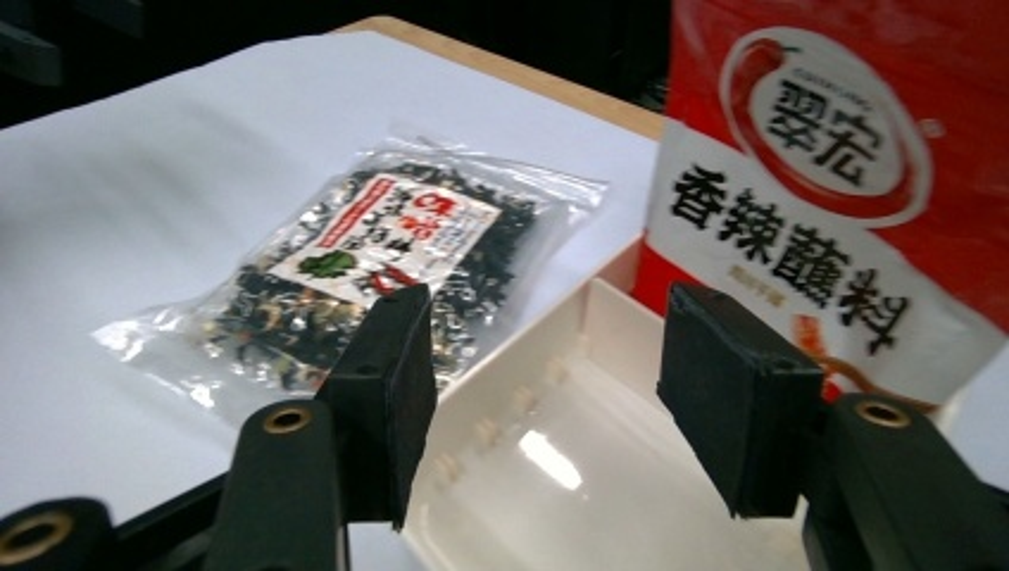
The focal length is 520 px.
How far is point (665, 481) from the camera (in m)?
0.239
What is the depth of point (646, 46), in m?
1.693
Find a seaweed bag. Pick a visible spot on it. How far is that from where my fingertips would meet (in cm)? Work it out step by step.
Where the fingertips would meet: pixel (544, 316), depth ≈ 11.2 cm
Seaweed bag: pixel (439, 217), depth ≈ 34.7 cm
Forward = object depth - fingertip depth = 34.7 - 11.2 = 23.5 cm
Right of the fingertips ≈ -5.2 cm
Down from the fingertips ≈ -5.2 cm
Distance = √(forward² + right² + down²) = √(23.5² + (-5.2)² + (-5.2)²) = 24.6 cm
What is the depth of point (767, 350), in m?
0.075
